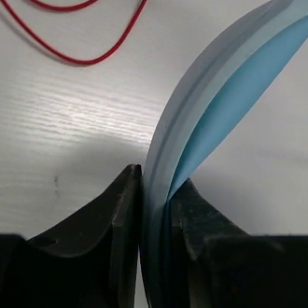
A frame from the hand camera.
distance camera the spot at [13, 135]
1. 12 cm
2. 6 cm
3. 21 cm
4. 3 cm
3
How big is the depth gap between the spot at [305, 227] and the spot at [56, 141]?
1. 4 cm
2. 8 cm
2
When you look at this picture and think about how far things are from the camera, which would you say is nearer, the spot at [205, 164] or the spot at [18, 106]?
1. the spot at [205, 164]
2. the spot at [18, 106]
2
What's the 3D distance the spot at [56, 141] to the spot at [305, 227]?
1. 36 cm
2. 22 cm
2
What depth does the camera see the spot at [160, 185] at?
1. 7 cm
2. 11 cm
2
